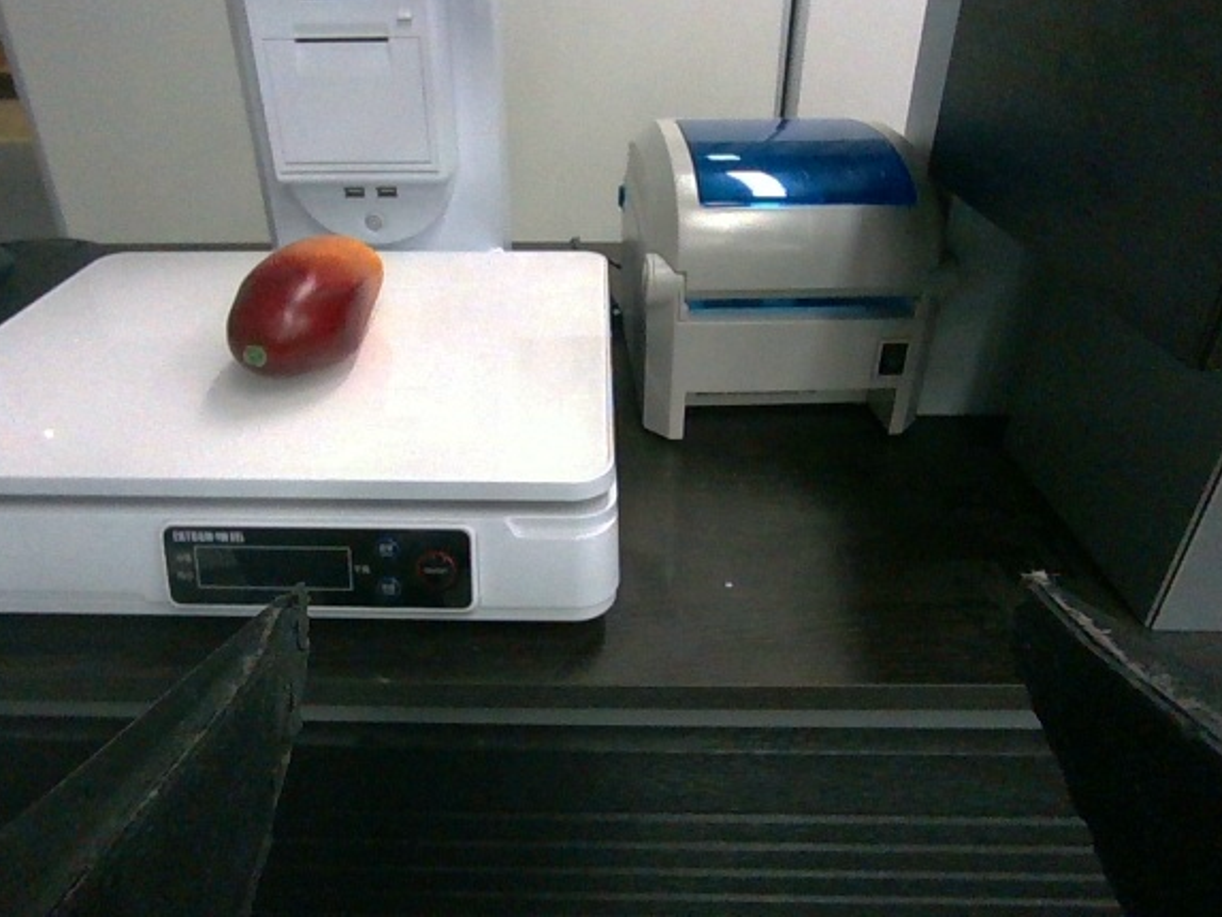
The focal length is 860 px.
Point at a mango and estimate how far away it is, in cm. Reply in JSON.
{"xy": [303, 306], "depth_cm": 40.4}
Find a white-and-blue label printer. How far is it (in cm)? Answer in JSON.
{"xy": [788, 267], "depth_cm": 48.7}
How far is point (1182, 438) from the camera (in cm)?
36.5
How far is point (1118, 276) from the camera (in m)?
0.317
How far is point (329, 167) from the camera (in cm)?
60.7
